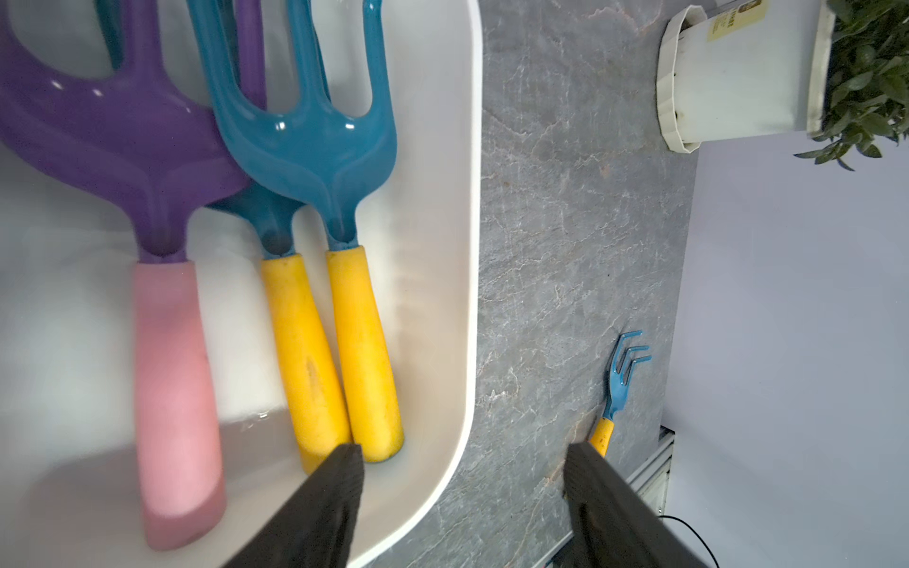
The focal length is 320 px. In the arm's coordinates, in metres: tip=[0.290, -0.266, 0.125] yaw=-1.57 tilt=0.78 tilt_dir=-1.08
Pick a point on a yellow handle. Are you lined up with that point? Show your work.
Yellow handle: at (370, 393)
Where the gripper would land if it went straight down: (351, 375)
Error right in the picture: about 0.007 m
Error up in the picture: about -0.009 m
Picture right, in the arm's axes = (cos(yaw), sin(yaw)) = (cos(-1.57), sin(-1.57)) = (0.001, -1.000)
Picture up, in the arm's axes = (-sin(yaw), cos(yaw)) = (1.000, 0.001)
Move = error right * picture right + error up * picture up = 0.007 * (0.001, -1.000) + (-0.009) * (1.000, 0.001) = (-0.009, -0.007) m
New position = tip + move = (0.290, -0.266) + (-0.009, -0.007) = (0.281, -0.273) m
Distance to move = sqrt((-0.009)^2 + (-0.007)^2) = 0.011 m
Lined up (within 0.02 m)? 0.011 < 0.02, so yes
